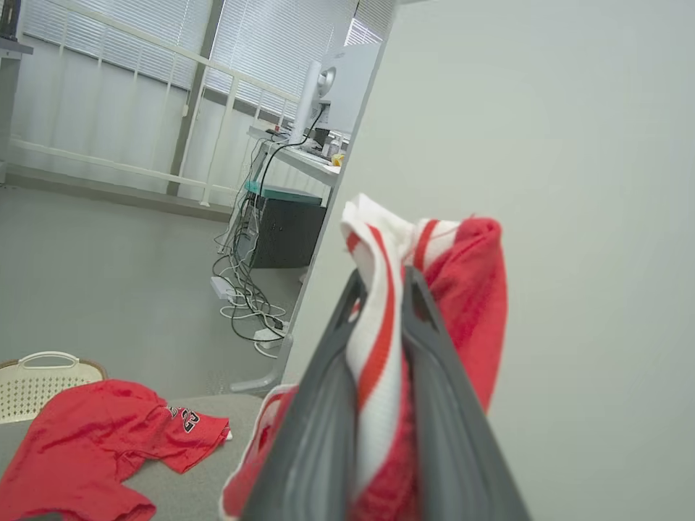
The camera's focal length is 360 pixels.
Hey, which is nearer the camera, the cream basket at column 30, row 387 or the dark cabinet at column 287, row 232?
The cream basket.
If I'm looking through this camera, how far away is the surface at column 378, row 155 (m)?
0.888 meters.
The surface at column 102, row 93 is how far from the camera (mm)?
2892 millimeters.
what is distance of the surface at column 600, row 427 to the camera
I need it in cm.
46.1 centimeters.
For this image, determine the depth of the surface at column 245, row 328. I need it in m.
1.905 meters.
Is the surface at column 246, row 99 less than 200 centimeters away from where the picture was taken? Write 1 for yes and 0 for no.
0
